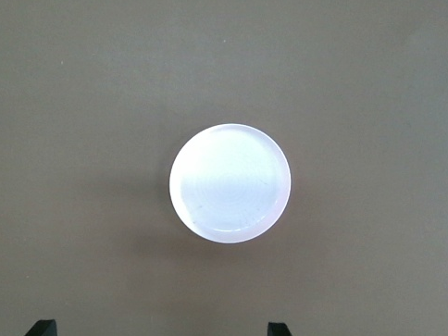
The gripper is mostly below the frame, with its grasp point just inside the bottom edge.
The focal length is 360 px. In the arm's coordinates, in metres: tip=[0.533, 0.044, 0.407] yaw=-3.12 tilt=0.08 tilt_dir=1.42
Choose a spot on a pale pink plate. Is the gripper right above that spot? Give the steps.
Pale pink plate: at (230, 184)
Where the gripper would land: (183, 188)
Gap right in the picture ~ 0.075 m
Gap up in the picture ~ 0.005 m
Picture right, in the arm's axes = (cos(yaw), sin(yaw)) = (cos(-3.12), sin(-3.12)) = (-1.000, -0.022)
Picture up, in the arm's axes = (-sin(yaw), cos(yaw)) = (0.022, -1.000)
Move = gap right * picture right + gap up * picture up = 0.075 * (-1.000, -0.022) + 0.005 * (0.022, -1.000) = (-0.075, -0.007) m
Target = tip + move = (0.533, 0.044) + (-0.075, -0.007) = (0.458, 0.037) m
Distance to move = sqrt((-0.075)**2 + (-0.007)**2) = 0.075 m
Lined up (within 0.02 m)? 0.075 >= 0.02, so no
